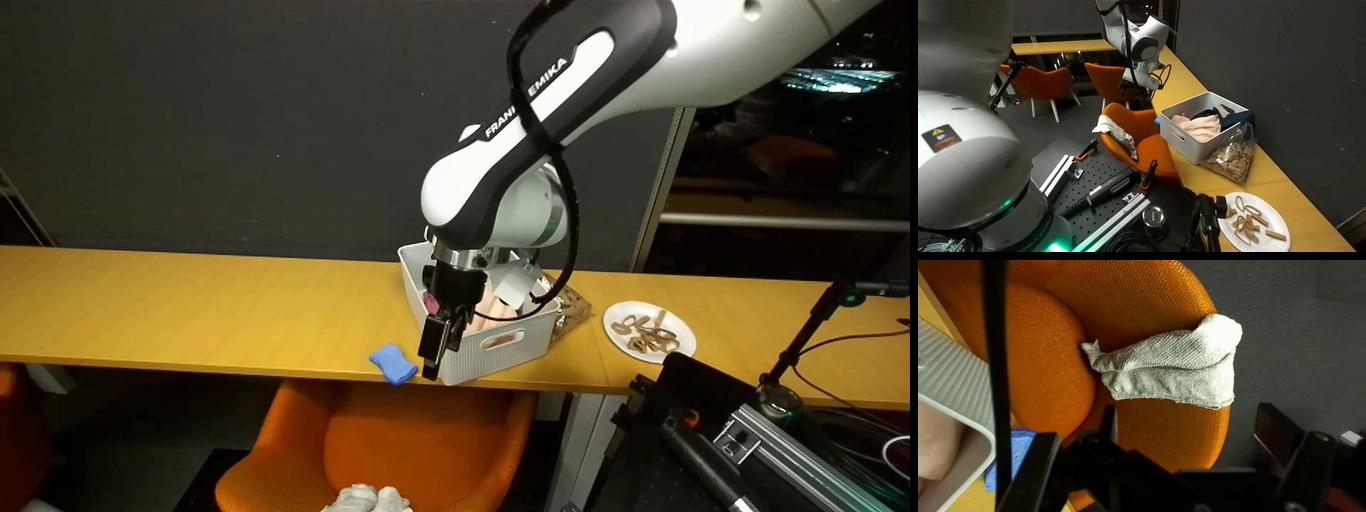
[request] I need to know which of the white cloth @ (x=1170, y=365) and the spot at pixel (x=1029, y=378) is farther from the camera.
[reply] The spot at pixel (x=1029, y=378).
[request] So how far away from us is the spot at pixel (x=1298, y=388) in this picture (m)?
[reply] 1.87 m.
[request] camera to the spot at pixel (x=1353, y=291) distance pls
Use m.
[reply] 1.38 m.
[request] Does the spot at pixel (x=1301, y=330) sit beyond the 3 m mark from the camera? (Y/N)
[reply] N.
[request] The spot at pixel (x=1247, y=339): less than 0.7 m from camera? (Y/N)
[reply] N.
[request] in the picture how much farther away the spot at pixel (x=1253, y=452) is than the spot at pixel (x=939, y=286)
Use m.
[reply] 1.48 m.
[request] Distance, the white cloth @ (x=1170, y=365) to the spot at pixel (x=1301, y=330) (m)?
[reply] 1.58 m.
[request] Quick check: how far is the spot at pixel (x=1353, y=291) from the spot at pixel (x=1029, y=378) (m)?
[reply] 1.66 m.
